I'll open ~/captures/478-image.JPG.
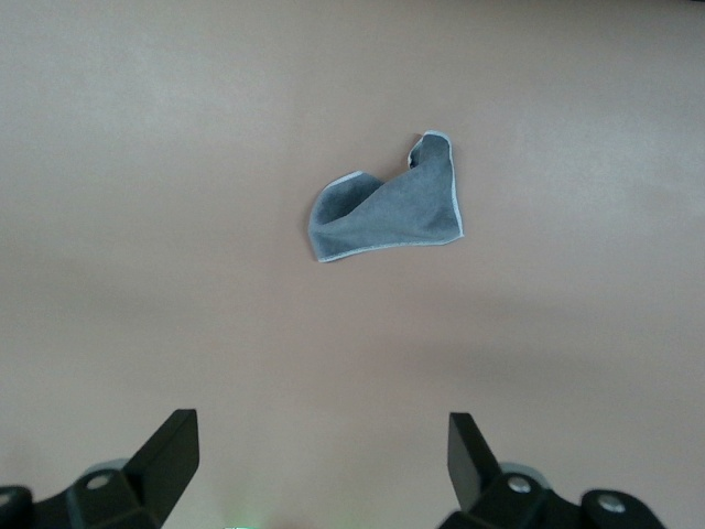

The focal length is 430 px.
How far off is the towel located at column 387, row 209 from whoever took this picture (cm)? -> I'd say 52.4 centimetres.
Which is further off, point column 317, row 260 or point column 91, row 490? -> Point column 317, row 260 is the more distant one.
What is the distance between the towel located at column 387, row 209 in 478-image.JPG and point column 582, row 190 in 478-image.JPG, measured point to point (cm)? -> Roughly 27.5 centimetres in a straight line.
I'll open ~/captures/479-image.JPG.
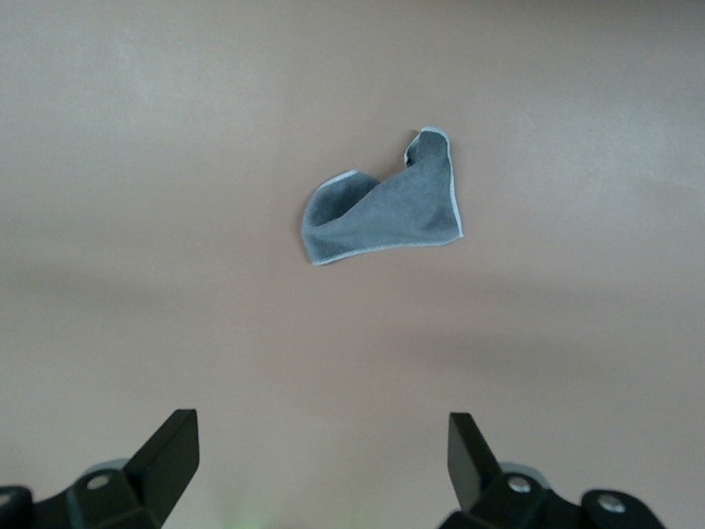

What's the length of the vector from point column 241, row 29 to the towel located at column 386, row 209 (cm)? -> 27.5 centimetres
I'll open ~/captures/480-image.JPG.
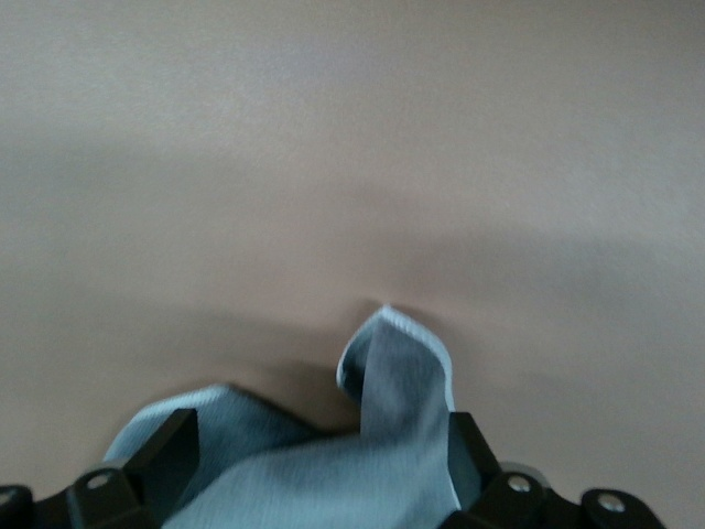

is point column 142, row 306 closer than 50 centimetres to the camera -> Yes
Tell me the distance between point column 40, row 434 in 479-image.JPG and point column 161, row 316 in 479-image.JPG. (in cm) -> Approximately 26.8 centimetres.
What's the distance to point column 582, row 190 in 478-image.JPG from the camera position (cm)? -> About 57.4 centimetres.
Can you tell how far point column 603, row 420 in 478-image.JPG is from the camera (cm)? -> Looks like 64.7 centimetres.
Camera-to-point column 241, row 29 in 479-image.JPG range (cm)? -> Roughly 50.2 centimetres.
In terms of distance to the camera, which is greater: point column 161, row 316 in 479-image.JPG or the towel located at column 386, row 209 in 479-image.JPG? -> Point column 161, row 316 in 479-image.JPG is the farther one.
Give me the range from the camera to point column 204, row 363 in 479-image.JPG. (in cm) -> Looks like 59.7 centimetres.
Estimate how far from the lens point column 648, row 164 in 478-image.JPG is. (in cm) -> Estimated at 56.9 centimetres.
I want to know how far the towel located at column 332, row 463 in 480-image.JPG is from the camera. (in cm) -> About 17.9 centimetres.
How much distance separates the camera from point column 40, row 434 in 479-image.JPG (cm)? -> 61.9 centimetres from the camera.
